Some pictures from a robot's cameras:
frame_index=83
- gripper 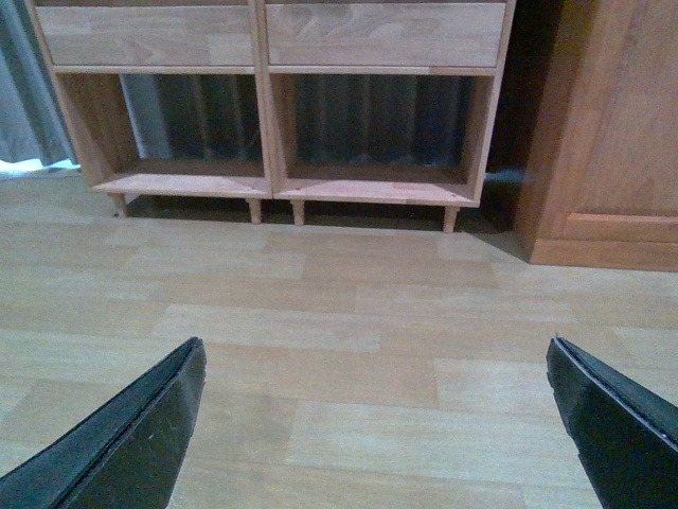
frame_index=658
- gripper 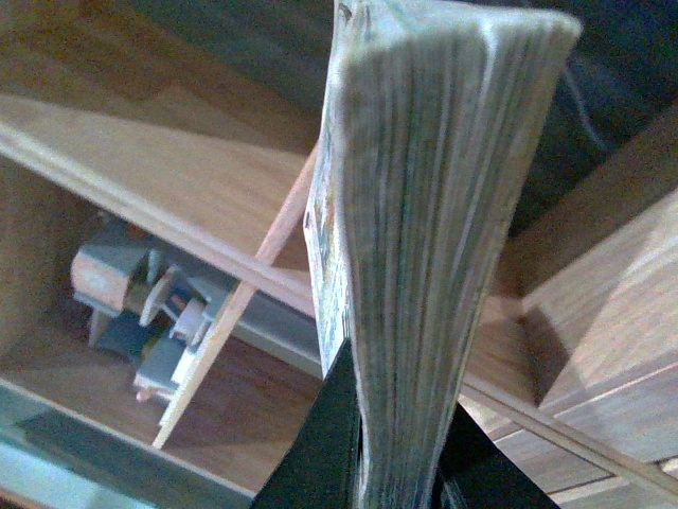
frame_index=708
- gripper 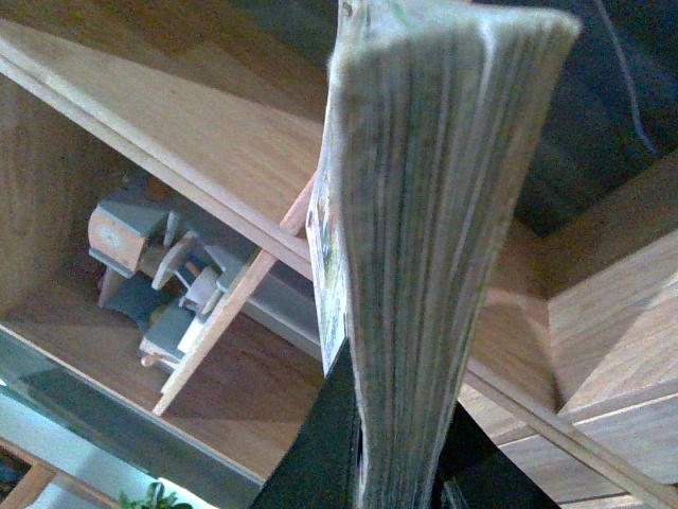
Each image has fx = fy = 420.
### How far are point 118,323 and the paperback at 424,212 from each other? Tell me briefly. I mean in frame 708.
Best guess: 93.1 cm.

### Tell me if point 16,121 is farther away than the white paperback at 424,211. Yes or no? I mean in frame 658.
Yes

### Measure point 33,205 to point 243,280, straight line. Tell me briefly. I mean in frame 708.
roughly 43.0 cm

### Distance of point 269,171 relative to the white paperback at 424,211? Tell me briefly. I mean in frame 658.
Just about 44.8 cm.

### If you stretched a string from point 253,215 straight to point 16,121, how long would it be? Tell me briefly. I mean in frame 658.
Roughly 22.4 cm.

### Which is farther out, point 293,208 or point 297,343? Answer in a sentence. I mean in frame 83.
That would be point 293,208.

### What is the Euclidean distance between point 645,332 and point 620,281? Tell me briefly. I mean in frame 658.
Best guess: 7.0 cm.

